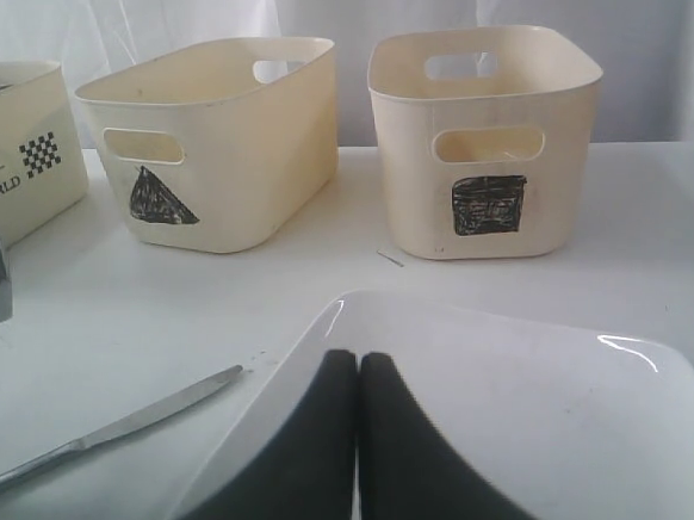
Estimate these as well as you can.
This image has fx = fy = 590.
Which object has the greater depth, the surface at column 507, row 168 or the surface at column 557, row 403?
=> the surface at column 507, row 168
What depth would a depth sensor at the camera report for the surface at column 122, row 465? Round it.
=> ~34 centimetres
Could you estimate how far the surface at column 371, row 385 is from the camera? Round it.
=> ~10 centimetres
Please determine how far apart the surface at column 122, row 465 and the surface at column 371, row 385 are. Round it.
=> ~29 centimetres
